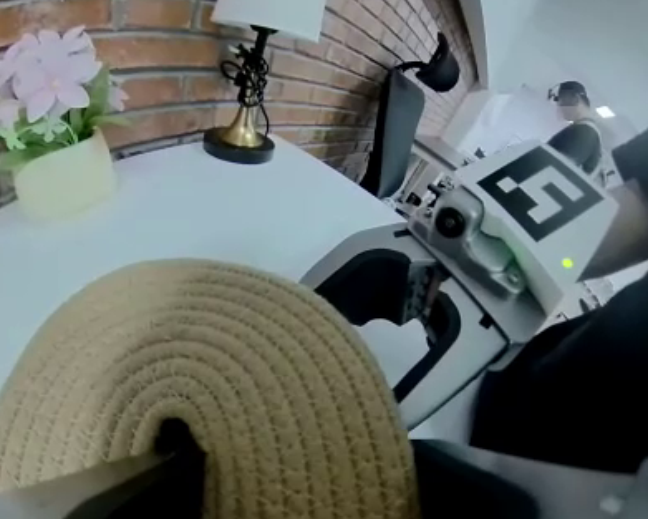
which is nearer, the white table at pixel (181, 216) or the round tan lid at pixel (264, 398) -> the round tan lid
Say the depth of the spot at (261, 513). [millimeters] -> 49 millimeters
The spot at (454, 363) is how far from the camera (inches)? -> 4.4 inches
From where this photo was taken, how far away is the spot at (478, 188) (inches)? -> 5.4 inches
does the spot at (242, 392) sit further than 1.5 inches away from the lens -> yes
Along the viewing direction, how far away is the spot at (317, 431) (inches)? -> 2.6 inches
